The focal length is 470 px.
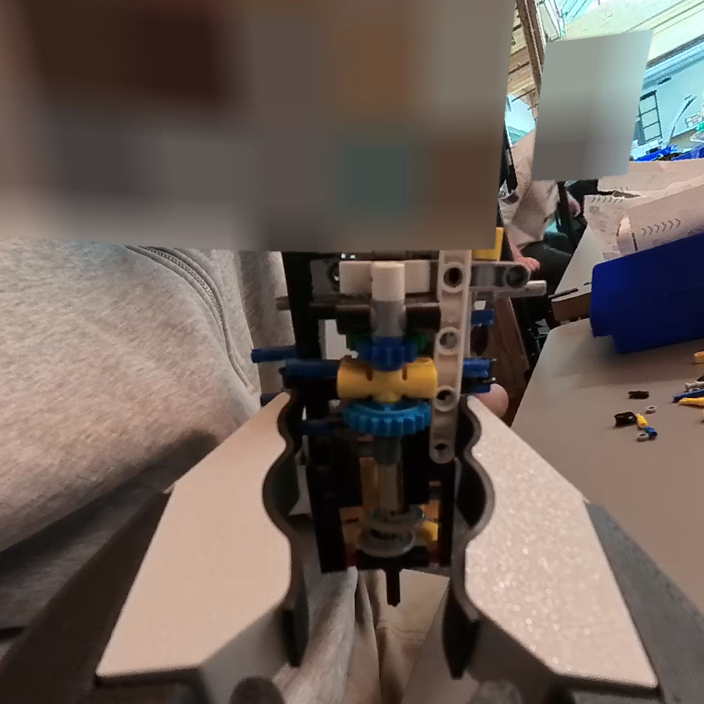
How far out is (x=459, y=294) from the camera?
0.12 m

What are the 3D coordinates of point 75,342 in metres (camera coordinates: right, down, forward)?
(-0.121, -0.001, 0.222)

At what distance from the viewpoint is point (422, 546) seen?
13.5cm

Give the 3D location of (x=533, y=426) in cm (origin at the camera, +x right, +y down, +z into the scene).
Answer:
(17.0, 7.3, 42.3)

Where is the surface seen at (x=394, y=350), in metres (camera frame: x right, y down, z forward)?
(0.011, 0.001, 0.112)

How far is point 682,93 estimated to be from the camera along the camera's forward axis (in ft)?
16.69

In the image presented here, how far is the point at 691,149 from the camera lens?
1.63 m

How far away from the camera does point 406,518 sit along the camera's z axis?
5.09 inches

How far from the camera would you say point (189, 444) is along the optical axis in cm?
23.4

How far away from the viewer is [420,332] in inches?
4.70

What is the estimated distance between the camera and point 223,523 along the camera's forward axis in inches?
3.24

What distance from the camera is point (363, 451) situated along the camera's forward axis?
129 mm
